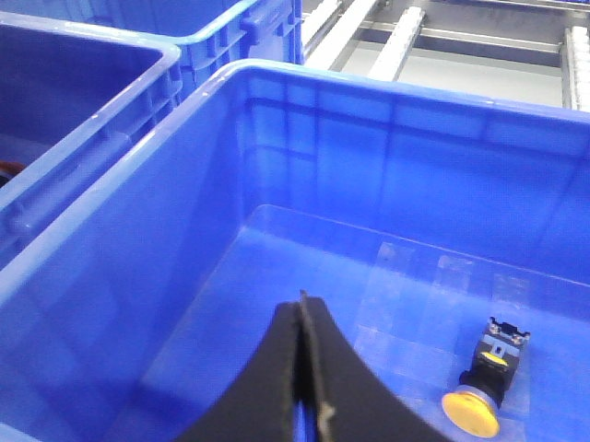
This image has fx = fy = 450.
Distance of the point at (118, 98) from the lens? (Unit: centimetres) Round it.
35 cm
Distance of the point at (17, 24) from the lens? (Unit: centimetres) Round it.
45 cm
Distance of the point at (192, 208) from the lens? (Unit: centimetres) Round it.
36 cm
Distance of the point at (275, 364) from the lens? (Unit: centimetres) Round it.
8 cm
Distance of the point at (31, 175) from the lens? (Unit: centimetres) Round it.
28 cm
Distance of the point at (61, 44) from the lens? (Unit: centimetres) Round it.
44 cm
